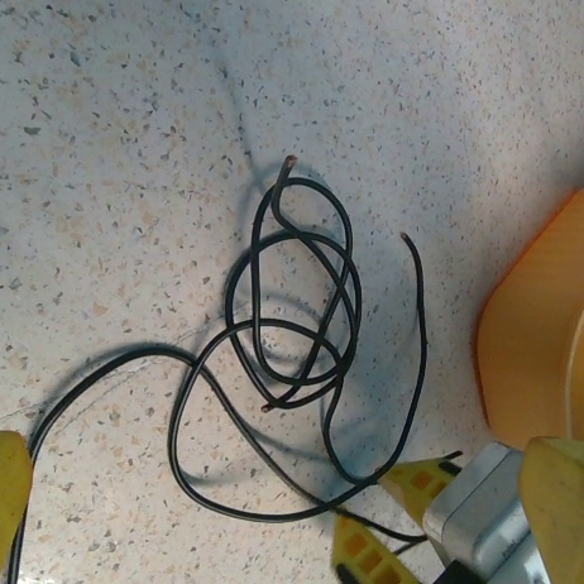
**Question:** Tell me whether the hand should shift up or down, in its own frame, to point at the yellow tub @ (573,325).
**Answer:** Down.

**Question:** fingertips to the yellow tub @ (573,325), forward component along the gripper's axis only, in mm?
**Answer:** 177 mm.

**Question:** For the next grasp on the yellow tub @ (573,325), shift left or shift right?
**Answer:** Right.

